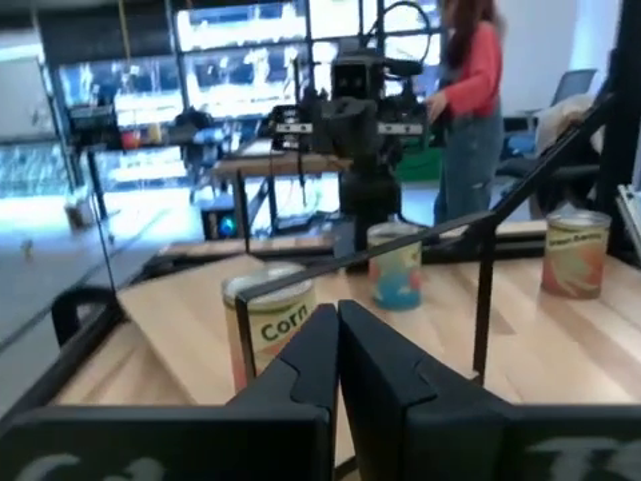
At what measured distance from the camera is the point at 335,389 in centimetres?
6.6

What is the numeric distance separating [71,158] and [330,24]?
8.361ft

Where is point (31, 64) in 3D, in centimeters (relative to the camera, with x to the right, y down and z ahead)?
(-250.7, -152.3, 358.5)

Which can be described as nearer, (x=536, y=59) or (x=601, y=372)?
(x=601, y=372)

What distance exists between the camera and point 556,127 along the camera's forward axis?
2664 millimetres

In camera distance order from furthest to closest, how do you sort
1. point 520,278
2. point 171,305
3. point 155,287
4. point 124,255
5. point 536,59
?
1. point 536,59
2. point 124,255
3. point 520,278
4. point 155,287
5. point 171,305

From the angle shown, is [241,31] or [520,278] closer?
[520,278]

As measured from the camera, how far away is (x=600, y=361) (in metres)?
0.439

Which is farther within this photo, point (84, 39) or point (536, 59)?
point (536, 59)

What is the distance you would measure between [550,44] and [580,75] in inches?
27.43

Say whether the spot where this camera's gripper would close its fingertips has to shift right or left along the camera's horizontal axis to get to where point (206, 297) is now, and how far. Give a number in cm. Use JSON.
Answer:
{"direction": "left", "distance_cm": 14.3}

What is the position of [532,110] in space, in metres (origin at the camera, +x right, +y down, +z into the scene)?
(1.931, -1.192, 4.078)

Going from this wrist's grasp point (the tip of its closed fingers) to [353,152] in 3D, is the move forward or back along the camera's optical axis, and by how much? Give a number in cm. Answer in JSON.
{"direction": "forward", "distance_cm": 37.2}

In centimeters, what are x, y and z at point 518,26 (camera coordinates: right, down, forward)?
(173.0, -187.8, 389.4)

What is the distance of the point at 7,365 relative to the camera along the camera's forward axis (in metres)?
1.857

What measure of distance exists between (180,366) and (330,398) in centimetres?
36.0

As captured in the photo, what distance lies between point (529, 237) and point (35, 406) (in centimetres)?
72.2

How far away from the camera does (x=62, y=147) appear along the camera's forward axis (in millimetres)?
3714

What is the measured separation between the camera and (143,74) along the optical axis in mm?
3793

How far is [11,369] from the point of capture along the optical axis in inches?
72.11

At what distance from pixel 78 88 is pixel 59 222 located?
48.60 inches

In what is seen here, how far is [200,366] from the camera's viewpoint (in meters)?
0.383

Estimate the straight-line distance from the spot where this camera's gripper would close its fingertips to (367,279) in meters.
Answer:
0.547

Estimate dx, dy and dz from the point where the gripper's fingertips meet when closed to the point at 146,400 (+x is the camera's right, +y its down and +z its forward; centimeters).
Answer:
(-17.3, 13.5, 29.8)

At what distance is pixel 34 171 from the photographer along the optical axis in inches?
150.64

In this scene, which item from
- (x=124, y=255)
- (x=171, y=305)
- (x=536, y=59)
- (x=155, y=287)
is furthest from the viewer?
(x=536, y=59)

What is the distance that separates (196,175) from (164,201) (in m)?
0.408
